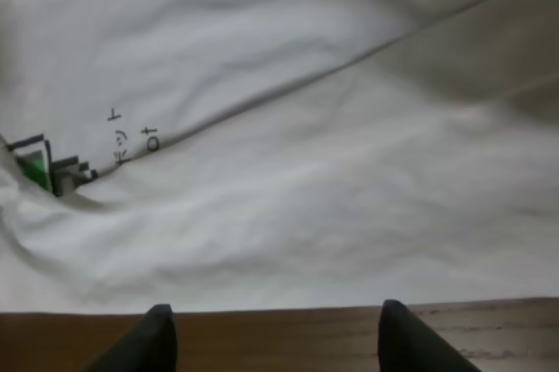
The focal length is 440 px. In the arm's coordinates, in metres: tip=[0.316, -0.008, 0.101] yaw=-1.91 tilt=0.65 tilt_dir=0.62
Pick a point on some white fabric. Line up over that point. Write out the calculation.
White fabric: at (477, 169)
Where the gripper would land: (413, 242)
Error right in the picture ≈ 0.025 m
Error up in the picture ≈ 0.032 m
Picture right, in the arm's axes = (cos(yaw), sin(yaw)) = (cos(-1.91), sin(-1.91)) = (-0.333, -0.943)
Picture up, in the arm's axes = (-sin(yaw), cos(yaw)) = (0.943, -0.333)
Move = error right × picture right + error up × picture up = 0.025 × (-0.333, -0.943) + 0.032 × (0.943, -0.333) = (0.022, -0.034) m
Target = tip + move = (0.316, -0.008) + (0.022, -0.034) = (0.338, -0.042) m
Distance to move = √(0.022² + (-0.034)²) = 0.040 m
Lined up before moving (within 0.02 m)? 0.040 ≥ 0.02, so no
